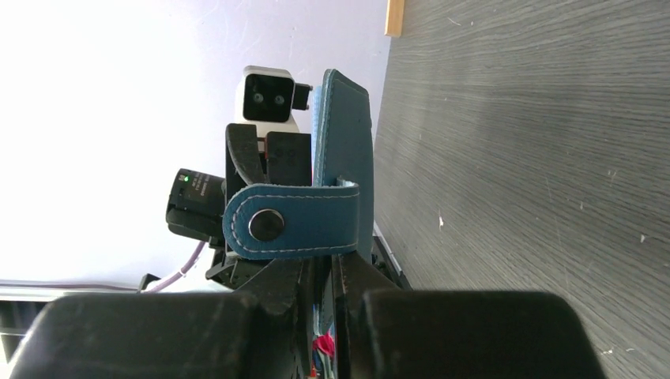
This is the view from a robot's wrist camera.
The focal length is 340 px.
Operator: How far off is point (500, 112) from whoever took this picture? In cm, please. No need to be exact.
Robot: Roughly 26 cm
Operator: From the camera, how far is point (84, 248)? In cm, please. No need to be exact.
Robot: Roughly 71 cm
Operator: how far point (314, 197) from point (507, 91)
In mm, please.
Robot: Roughly 219 mm
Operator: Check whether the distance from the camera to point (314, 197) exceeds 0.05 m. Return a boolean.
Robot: True
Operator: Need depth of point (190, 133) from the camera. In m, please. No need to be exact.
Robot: Roughly 0.66 m
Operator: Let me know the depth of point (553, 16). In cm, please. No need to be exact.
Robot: Roughly 21 cm
